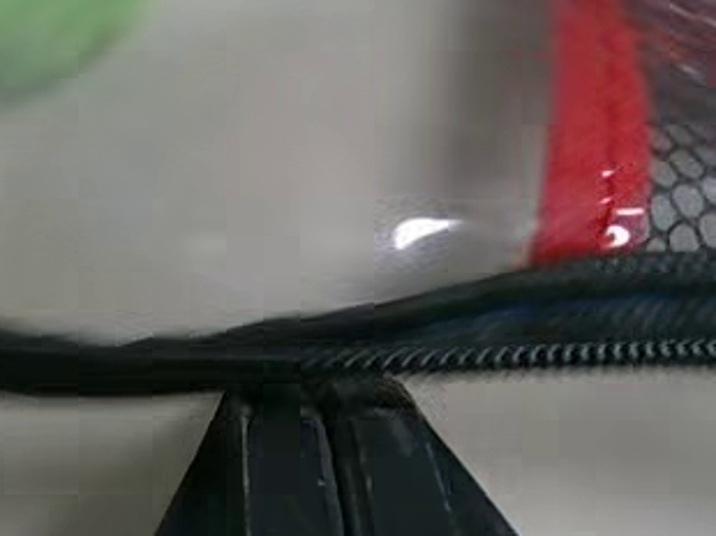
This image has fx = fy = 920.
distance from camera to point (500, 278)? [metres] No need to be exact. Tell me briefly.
That's 0.08 meters.
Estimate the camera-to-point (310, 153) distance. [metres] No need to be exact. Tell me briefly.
Approximately 0.13 meters.
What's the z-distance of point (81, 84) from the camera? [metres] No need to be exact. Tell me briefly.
Approximately 0.13 meters.
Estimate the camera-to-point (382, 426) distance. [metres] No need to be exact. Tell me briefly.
I'd say 0.08 meters.
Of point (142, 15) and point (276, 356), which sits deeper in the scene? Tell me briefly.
The more distant is point (142, 15).
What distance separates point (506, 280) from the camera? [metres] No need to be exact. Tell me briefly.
The depth is 0.08 meters.
